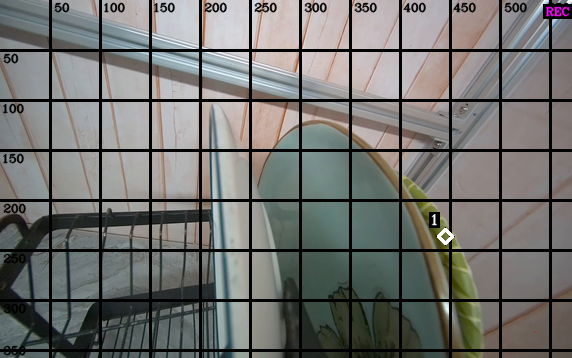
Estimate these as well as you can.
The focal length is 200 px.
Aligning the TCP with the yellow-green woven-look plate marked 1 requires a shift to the right.
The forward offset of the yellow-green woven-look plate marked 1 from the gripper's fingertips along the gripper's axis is 1.7 cm.
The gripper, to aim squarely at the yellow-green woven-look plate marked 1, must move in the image up.
